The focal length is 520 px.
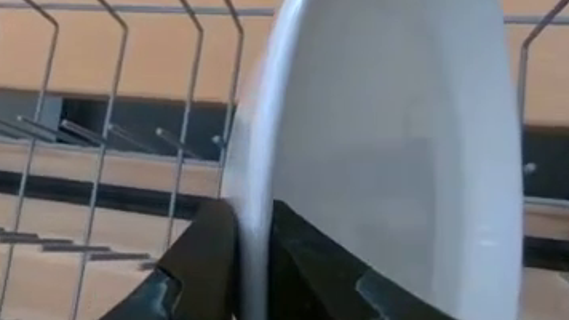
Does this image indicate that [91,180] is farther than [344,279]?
Yes

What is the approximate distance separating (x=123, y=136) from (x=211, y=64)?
0.318 feet

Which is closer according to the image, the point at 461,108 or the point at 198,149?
the point at 461,108

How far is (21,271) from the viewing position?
1.388ft

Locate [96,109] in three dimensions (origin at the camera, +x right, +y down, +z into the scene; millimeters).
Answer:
(-167, -45, 445)

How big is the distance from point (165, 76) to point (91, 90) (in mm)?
69

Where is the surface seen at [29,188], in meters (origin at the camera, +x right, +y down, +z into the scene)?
(-0.222, 0.025, 0.429)

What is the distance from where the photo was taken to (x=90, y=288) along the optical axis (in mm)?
416

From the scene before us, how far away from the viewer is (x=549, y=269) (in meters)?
0.359

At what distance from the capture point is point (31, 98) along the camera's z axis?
0.451 m

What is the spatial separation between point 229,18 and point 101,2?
0.359 feet

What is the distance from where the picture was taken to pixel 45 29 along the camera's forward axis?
46.1 centimetres

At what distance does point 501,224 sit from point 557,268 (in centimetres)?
17.5

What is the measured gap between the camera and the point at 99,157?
1.400 ft

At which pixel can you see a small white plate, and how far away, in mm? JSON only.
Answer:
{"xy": [406, 130], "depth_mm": 194}

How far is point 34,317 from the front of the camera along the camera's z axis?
415 mm

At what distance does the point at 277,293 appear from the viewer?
9.1cm

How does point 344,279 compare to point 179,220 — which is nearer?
point 344,279
